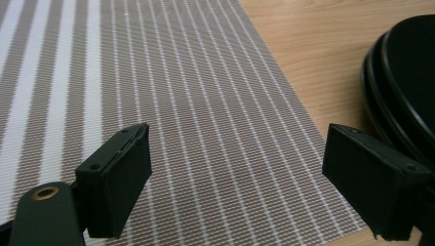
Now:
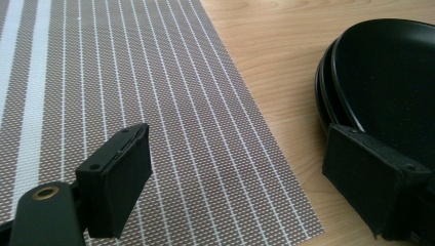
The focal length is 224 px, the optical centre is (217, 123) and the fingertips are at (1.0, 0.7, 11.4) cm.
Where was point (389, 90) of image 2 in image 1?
out of view
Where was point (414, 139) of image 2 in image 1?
out of view
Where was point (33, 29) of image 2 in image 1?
[87, 24]
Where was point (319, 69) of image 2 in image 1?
[366, 64]
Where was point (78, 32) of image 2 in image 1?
[126, 27]
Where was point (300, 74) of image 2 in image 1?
[340, 70]
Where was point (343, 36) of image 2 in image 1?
[392, 31]
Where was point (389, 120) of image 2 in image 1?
out of view
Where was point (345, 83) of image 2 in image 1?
[402, 78]
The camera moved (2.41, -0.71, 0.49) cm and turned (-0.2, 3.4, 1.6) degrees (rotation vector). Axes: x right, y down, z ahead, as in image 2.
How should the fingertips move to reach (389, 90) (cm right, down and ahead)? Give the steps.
Same point in image 1: out of view, so can't triangulate
Estimated depth ≈ 17.8 cm
Right of the camera = (x - centre x) · depth / focal length = (389 - 217) · 17.8 / 224 = 13.7 cm
Down from the camera = (y - centre y) · depth / focal length = (90 - 123) · 17.8 / 224 = -2.6 cm
Offset = (right, down, depth) - fingertips = (13.7, -2.6, 17.8) - (1.0, 0.7, 11.4) = (12.7, -3.3, 6.4) cm
If I closed now, would that point be between the fingertips? no
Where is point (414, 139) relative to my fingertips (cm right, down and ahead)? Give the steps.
Same point in image 1: out of view, so can't triangulate
Estimated depth ≈ 15.9 cm
Right of the camera ≈ 14.2 cm
Down from the camera ≈ 1.2 cm
Offset = (right, down, depth) - fingertips = (14.2, 1.2, 15.9) - (1.0, 0.7, 11.4) = (13.2, 0.5, 4.5) cm
If I closed now, would that point be between the fingertips? no
